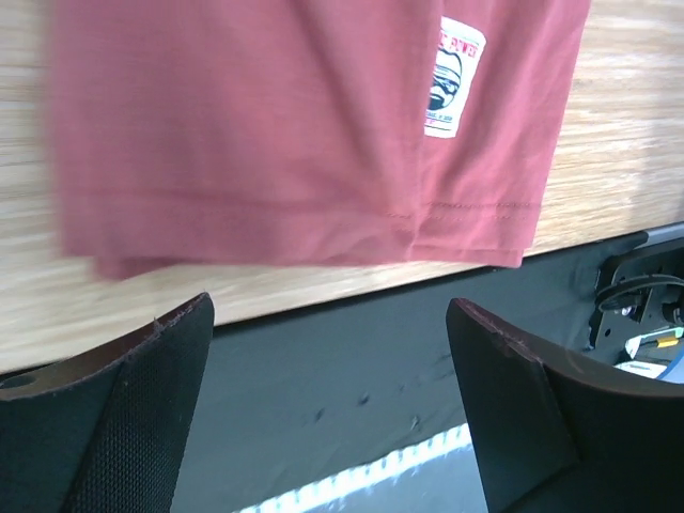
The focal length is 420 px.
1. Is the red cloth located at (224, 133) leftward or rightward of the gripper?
left
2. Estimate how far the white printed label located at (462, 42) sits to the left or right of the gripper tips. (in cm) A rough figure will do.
right by 5 centimeters
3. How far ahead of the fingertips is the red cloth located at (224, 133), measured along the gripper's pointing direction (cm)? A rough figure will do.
5 centimeters
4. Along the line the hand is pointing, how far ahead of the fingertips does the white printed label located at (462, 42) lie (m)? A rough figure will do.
0.10 meters
